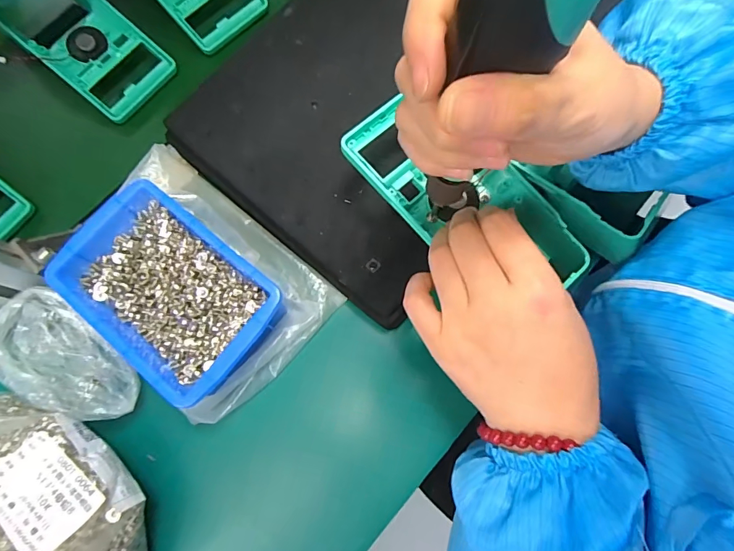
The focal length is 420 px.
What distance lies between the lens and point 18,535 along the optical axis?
22.6 cm

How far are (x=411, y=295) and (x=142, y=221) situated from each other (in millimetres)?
218

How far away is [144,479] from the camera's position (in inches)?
11.70

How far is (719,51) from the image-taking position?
19.2 centimetres

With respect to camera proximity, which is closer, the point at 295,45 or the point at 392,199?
the point at 392,199

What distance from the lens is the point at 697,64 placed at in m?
0.197

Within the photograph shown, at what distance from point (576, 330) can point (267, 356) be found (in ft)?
0.666

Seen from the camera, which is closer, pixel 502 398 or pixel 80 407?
pixel 502 398

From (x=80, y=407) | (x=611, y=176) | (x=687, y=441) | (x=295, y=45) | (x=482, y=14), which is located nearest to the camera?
(x=482, y=14)

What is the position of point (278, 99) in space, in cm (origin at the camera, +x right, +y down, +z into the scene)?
(-7.2, -14.3, 34.5)

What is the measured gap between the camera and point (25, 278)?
0.993ft

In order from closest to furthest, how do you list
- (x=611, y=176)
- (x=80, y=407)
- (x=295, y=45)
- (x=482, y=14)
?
(x=482, y=14) → (x=611, y=176) → (x=80, y=407) → (x=295, y=45)

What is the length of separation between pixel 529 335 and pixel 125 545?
269 millimetres

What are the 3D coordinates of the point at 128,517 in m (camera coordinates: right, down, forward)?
(-0.147, 0.149, 0.261)

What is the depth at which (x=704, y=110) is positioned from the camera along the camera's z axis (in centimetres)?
19.7

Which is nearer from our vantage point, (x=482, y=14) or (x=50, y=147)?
(x=482, y=14)

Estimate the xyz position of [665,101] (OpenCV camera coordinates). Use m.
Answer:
(0.139, -0.081, 0.198)

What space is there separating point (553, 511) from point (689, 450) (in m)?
0.069

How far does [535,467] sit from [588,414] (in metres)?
0.039

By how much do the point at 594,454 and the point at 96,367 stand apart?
316mm

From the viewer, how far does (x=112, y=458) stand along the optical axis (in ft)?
0.879

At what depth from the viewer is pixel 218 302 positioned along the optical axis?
312 millimetres

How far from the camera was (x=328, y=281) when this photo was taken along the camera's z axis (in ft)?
1.058
